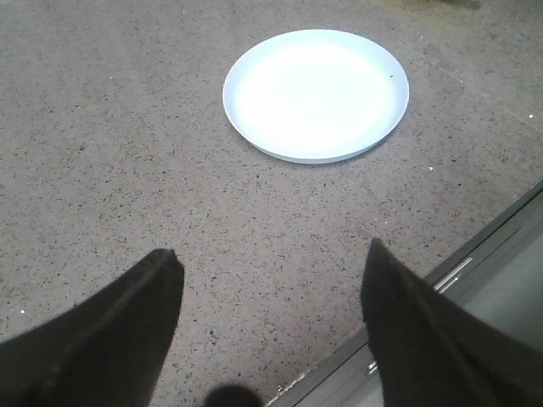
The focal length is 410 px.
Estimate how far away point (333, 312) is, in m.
0.31
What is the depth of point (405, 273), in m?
0.10
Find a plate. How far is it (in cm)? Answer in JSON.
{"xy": [314, 97], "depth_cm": 43.0}
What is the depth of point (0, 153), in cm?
42.5
